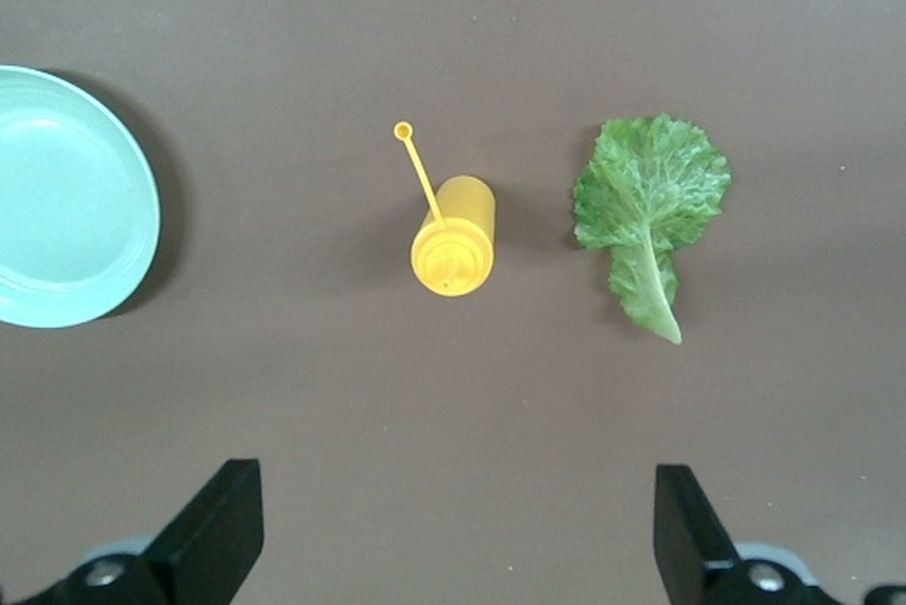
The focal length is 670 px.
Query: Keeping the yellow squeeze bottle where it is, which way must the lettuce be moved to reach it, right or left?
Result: Left
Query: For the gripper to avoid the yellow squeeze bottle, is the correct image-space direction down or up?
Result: Down
